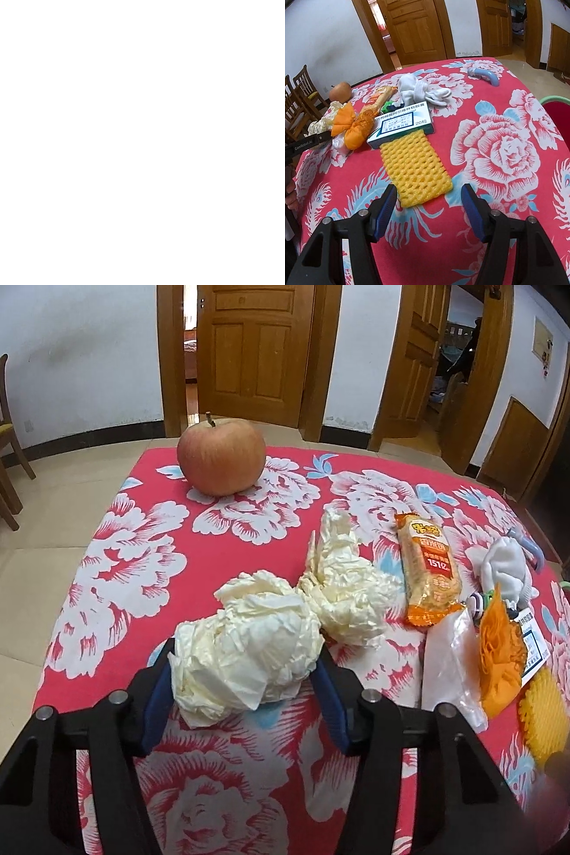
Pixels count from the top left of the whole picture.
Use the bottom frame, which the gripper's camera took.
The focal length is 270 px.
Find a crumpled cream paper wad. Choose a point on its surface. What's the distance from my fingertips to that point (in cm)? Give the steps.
Where the fingertips would meet: pixel (248, 645), depth: about 13.1 cm
Crumpled cream paper wad: pixel (247, 649), depth: about 8.8 cm
Forward = object depth - fingertip depth = 8.8 - 13.1 = -4.3 cm
Right of the fingertips: about 0.0 cm
Down from the fingertips: about -1.0 cm
Total distance = sqrt(forward^2 + right^2 + down^2) = sqrt((-4.3)^2 + 0.0^2 + (-1.0)^2) = 4.4 cm
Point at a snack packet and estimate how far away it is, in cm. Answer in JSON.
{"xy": [427, 570], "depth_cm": 14.7}
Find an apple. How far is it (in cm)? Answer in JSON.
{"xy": [222, 456], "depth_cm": 17.7}
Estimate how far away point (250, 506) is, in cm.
20.9
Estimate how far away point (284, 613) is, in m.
0.092
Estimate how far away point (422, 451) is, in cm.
176.1
